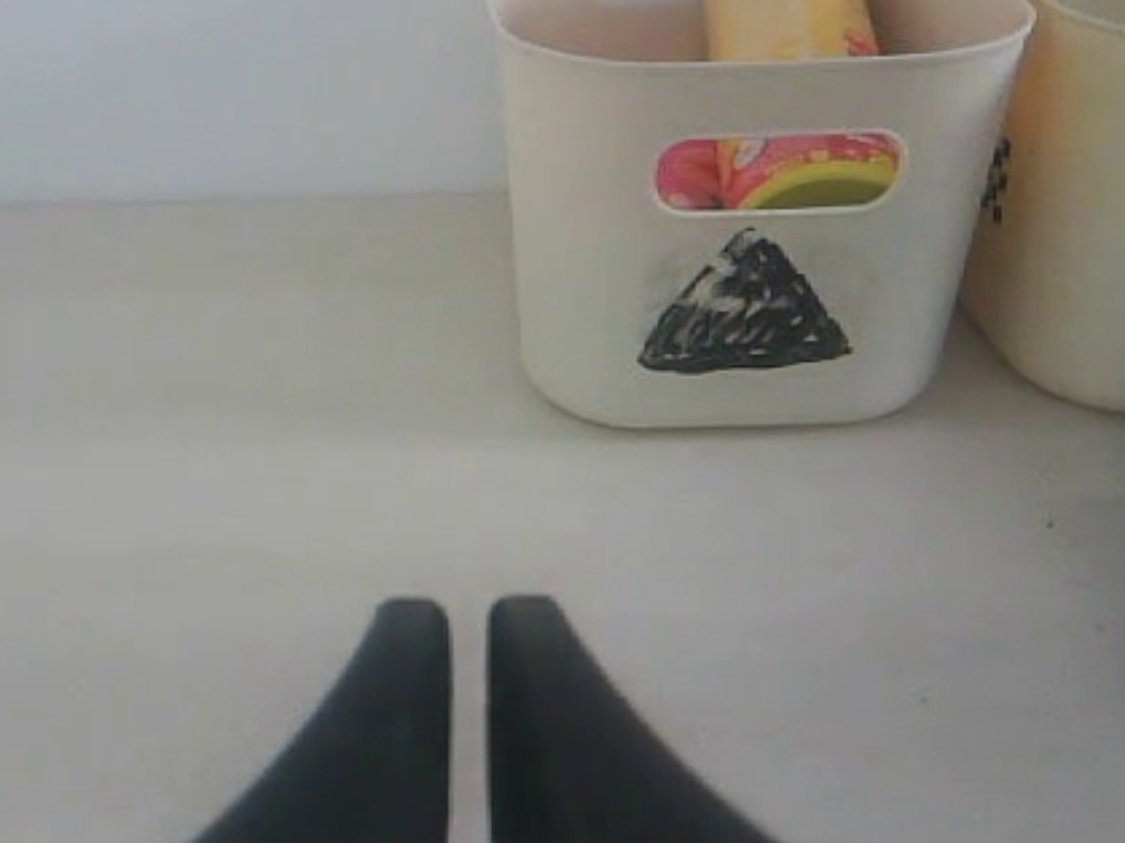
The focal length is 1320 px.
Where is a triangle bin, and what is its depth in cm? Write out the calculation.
Pixel: (586, 202)
Endpoints: (510, 166), (993, 150)
Size in the image = √((993 - 510)² + (166 - 150)²) = 483 px
Physical size ≈ 15.9 cm
Depth = focal length × physical size / size in the image = 1320 × 15.9 / 483 = 43.5 cm
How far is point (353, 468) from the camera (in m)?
0.49
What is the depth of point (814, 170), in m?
0.43
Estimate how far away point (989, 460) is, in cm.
47.9
